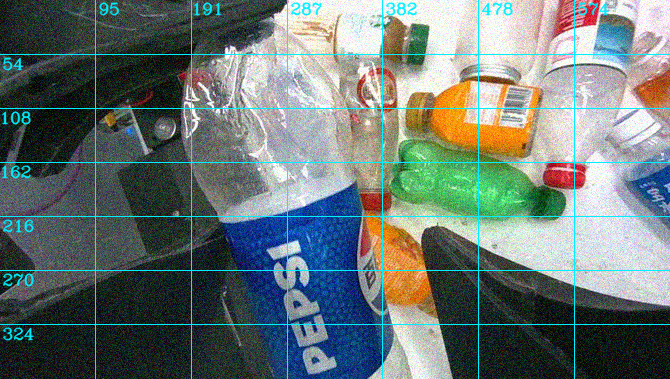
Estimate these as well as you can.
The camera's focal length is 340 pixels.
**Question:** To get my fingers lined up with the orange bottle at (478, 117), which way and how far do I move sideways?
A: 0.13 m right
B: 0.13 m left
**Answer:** A

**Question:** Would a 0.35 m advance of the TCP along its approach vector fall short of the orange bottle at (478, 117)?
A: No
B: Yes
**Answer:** A

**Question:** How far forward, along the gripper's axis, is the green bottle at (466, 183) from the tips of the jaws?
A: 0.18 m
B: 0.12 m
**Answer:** B

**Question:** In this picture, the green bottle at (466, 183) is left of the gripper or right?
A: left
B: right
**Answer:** B

